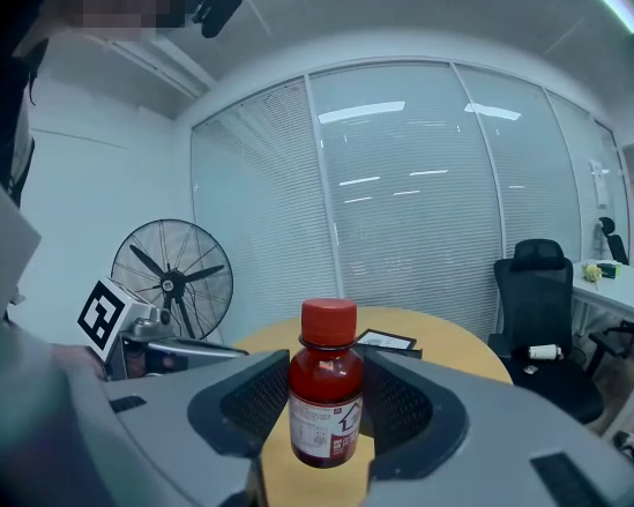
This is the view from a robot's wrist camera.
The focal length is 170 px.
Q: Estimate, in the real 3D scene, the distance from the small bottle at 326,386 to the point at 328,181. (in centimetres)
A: My estimate is 108.9 centimetres.
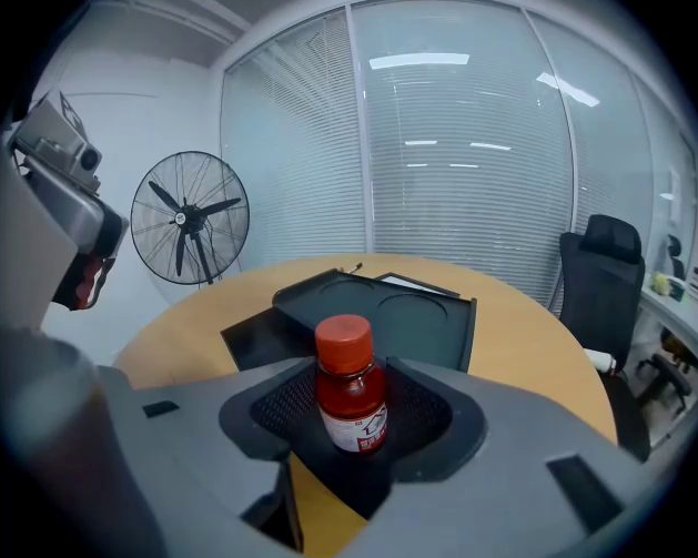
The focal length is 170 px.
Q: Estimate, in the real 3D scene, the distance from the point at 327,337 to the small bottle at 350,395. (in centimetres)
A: My estimate is 4.0 centimetres.
